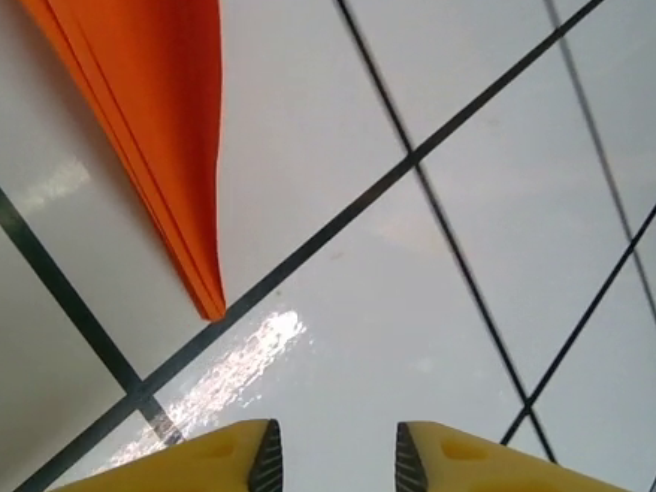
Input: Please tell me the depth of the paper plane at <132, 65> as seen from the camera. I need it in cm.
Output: The z-distance from the camera to the paper plane at <132, 65> is 12.1 centimeters.
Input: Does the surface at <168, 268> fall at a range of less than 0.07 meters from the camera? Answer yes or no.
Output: No.
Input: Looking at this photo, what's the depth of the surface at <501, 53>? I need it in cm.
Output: Relative to the camera, the surface at <501, 53> sits at a depth of 20.3 centimeters.
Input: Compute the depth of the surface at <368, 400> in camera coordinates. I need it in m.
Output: In camera coordinates, the surface at <368, 400> has a depth of 0.163 meters.
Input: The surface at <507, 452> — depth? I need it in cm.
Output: In camera coordinates, the surface at <507, 452> has a depth of 7.8 centimeters.
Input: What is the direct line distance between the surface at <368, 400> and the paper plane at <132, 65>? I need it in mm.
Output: The distance of the surface at <368, 400> from the paper plane at <132, 65> is about 104 millimeters.
